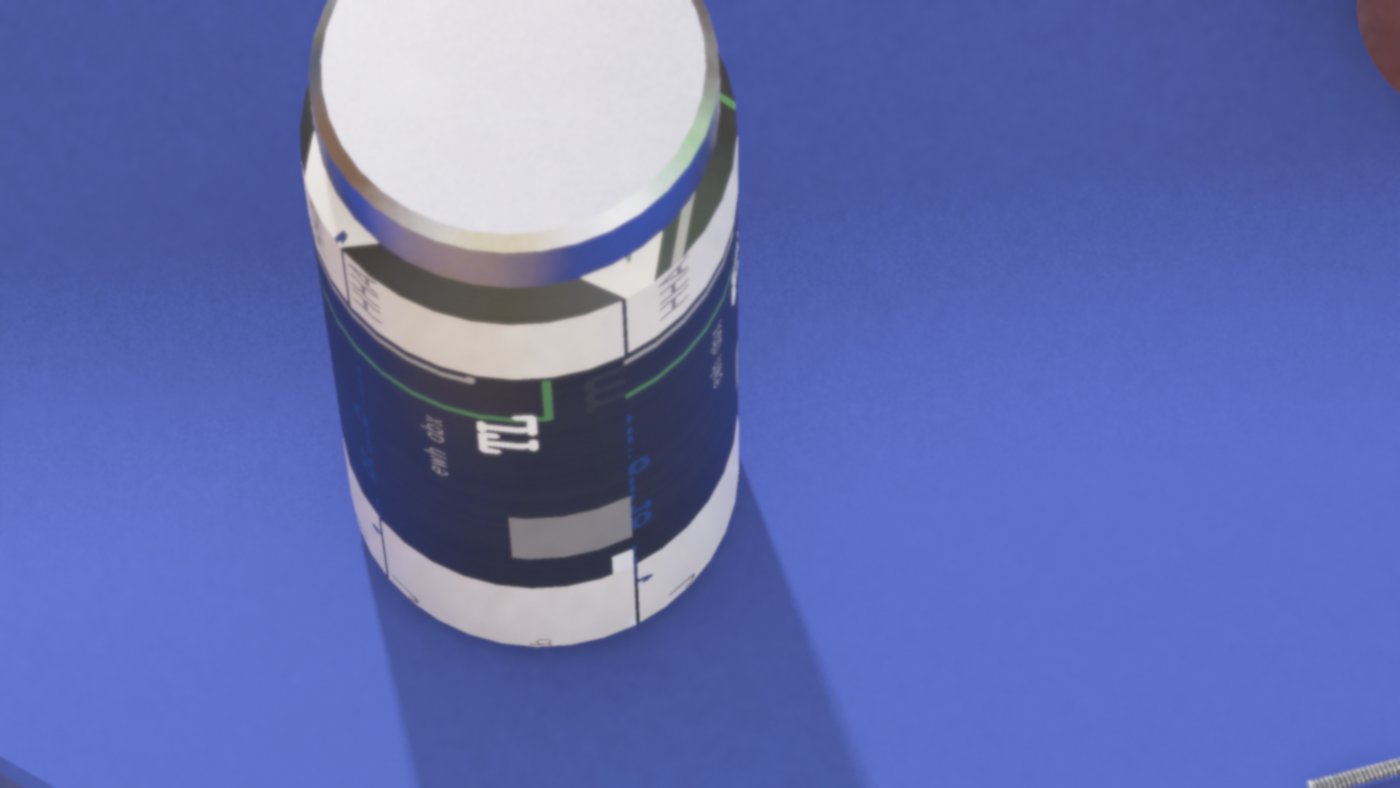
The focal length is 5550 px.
Relative to the camera, is the spot at <322, 68> nearer than the spot at <1202, 5>? (Y/N)
Y

Could you estimate how far the spot at <688, 78> is from the camera? I need it in centimetres. A rough figure will do. Leave out the unit.
80

Tell me how far into the scene the spot at <346, 386> sits, measured from the camera. I need it in centimetres. A rough figure will do. Leave out the unit.
87

please estimate depth for the jar near <529, 300>
I need it in centimetres. A rough figure will do. Leave out the unit.
81

the depth at the spot at <1158, 719>? I need it in centimetres. A rough figure will do. Leave out the unit.
92

how far away is the jar near <529, 300> from the spot at <496, 186>
I need it in centimetres. A rough figure will do. Leave out the unit.
2

The spot at <496, 186> — depth? I need it in centimetres. A rough figure will do. Leave out the unit.
80

What's the distance from my viewpoint to the spot at <403, 13>? I need it in centimetres. A rough figure will do. Leave out the unit.
81

